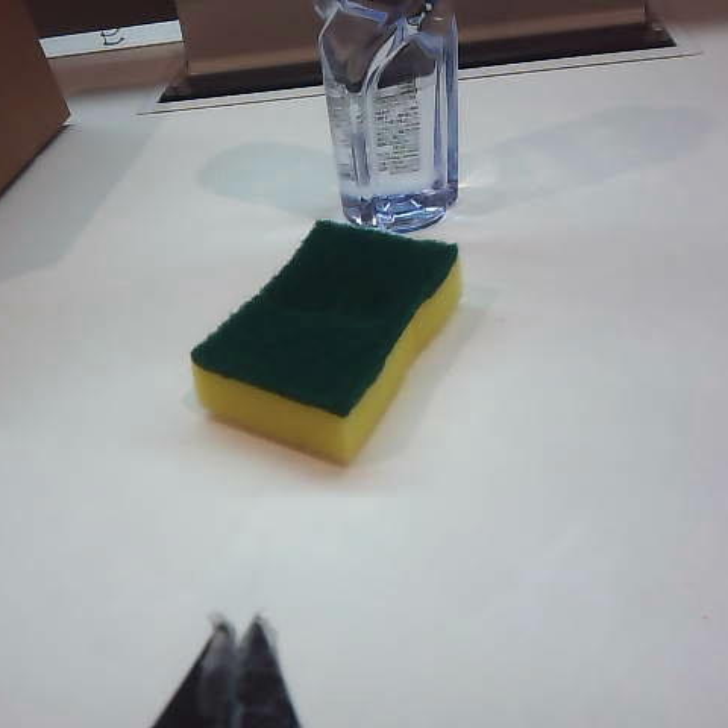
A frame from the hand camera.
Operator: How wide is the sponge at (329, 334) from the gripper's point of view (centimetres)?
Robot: approx. 7.0 cm
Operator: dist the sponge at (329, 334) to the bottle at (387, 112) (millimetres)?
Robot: approx. 118 mm
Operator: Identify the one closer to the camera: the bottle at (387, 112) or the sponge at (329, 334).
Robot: the sponge
